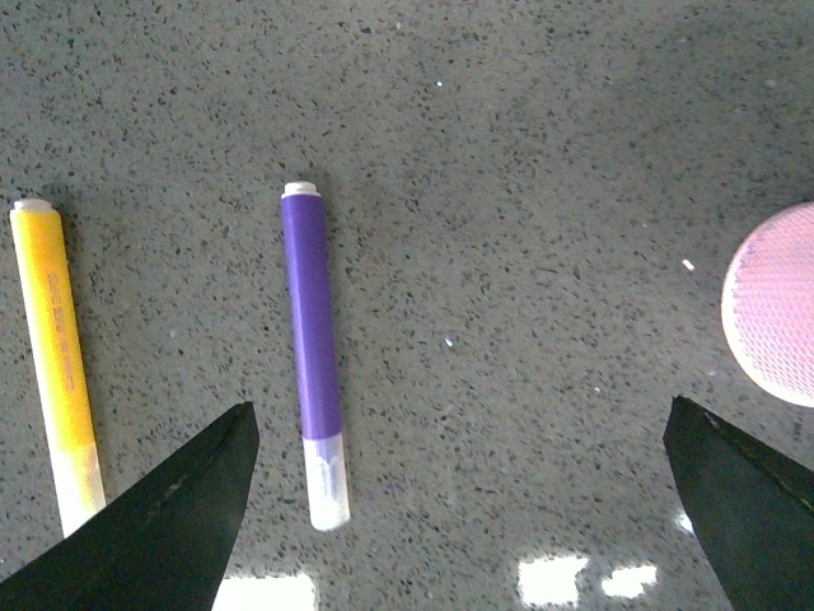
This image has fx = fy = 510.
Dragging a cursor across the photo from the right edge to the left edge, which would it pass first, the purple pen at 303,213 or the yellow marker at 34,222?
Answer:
the purple pen
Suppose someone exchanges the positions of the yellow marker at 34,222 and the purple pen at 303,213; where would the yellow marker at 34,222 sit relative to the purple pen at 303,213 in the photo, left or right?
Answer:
right
